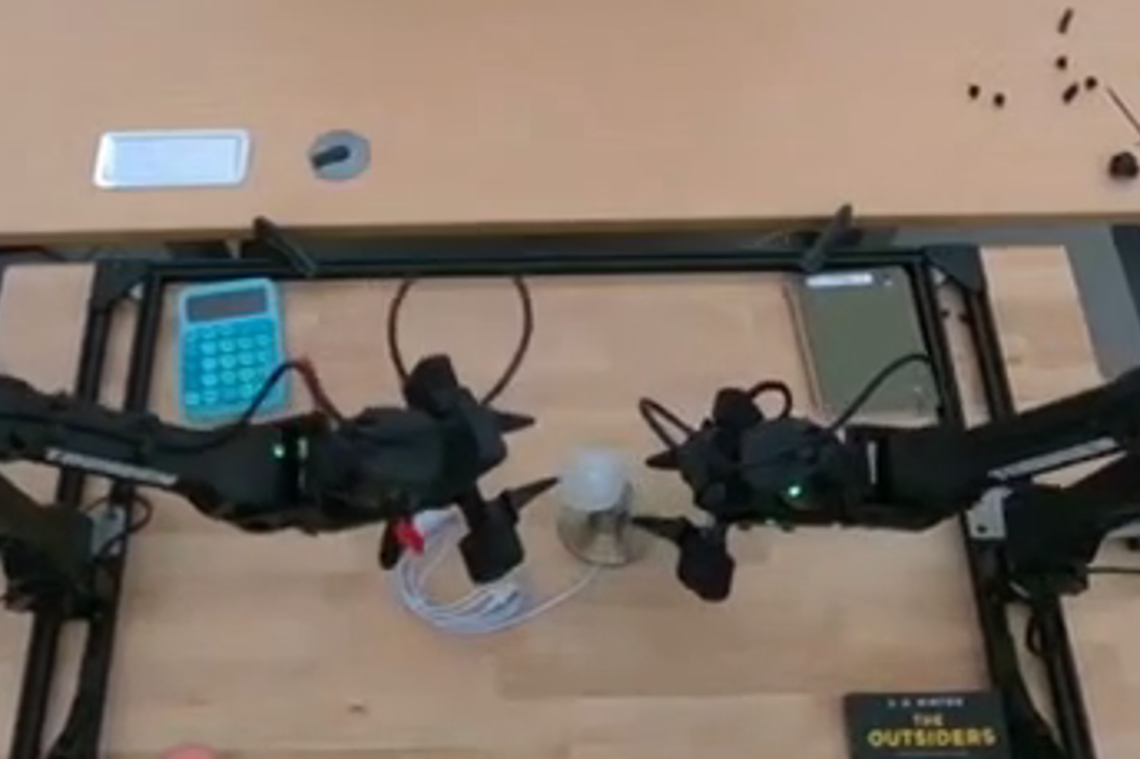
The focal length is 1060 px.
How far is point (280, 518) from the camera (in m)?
0.763
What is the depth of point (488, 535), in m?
0.825
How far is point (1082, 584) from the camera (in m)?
0.933
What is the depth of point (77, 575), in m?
0.913
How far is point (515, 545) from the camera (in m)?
0.825
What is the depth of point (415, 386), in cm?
88.1
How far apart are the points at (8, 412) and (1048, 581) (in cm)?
83.4
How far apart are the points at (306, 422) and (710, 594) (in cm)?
37.7
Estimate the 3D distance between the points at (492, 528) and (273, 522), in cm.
16.7
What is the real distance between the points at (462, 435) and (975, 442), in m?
0.386
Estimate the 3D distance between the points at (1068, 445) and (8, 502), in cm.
79.3
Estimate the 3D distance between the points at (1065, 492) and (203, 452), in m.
0.696
